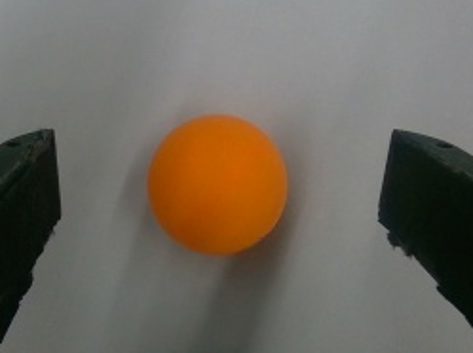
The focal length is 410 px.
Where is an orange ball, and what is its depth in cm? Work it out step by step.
Pixel: (217, 185)
Edges: (168, 135), (267, 235)
Size in pixels = √((267 - 168)² + (235 - 135)²) = 141 px
Actual size ≈ 4.2 cm
Distance = focal length × actual size / size in pixels = 410 × 4.2 / 141 = 12.2 cm
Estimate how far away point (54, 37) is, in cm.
16.8
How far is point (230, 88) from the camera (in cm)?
15.5
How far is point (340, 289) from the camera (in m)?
0.141
